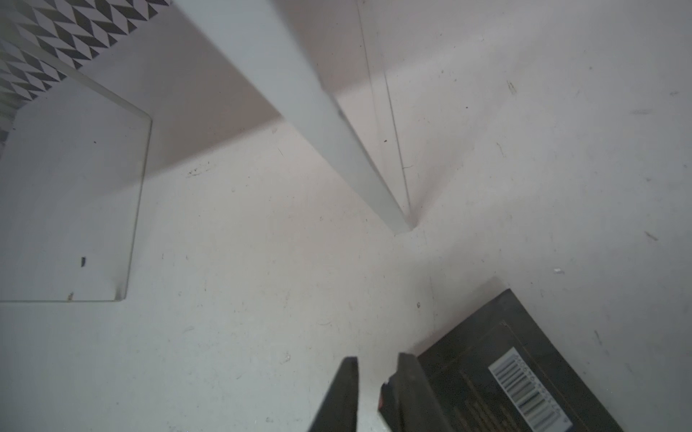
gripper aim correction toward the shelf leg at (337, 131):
0.6 cm to the left, then 8.0 cm up
